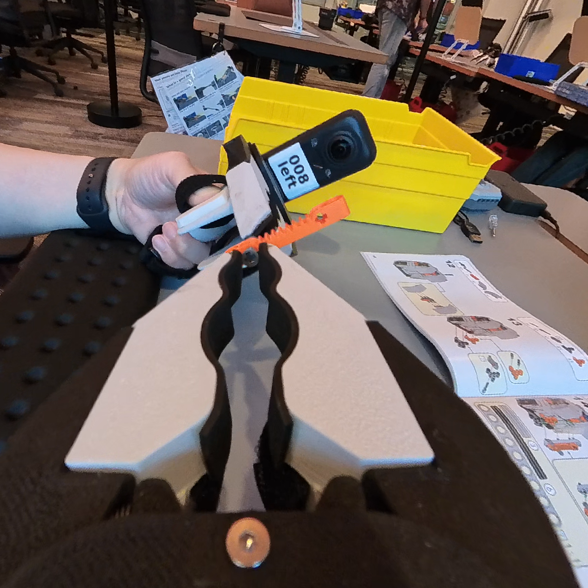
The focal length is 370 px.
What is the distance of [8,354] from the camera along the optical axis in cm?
19.4

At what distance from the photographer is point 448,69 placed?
310.0 cm

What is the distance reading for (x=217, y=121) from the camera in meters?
1.436

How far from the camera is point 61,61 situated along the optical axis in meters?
3.454

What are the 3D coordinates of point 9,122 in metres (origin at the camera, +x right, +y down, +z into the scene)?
(-1.835, -1.104, 2.171)

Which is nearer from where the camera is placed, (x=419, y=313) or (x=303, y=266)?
(x=419, y=313)

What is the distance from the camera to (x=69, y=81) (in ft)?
10.048

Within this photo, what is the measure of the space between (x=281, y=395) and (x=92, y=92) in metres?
3.781

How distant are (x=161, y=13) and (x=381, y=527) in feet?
7.113

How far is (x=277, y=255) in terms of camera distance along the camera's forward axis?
12.5cm

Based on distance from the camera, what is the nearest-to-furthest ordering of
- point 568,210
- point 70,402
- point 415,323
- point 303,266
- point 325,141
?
1. point 70,402
2. point 325,141
3. point 415,323
4. point 303,266
5. point 568,210

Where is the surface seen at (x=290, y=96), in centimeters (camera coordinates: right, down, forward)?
(-0.8, -28.7, 53.6)

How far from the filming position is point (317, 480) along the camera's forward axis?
7.3cm

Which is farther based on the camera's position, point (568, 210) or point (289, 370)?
point (568, 210)

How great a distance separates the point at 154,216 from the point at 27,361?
5.36 inches

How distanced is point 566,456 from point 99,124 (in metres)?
2.939

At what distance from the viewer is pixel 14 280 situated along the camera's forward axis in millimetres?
238

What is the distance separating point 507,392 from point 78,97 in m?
3.522

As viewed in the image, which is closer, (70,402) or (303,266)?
(70,402)

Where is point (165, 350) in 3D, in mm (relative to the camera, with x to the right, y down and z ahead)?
(-31, 13, 85)

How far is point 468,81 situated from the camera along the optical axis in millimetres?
2954

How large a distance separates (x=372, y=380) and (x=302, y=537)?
0.037 meters

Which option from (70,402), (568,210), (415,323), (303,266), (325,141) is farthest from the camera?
(568,210)
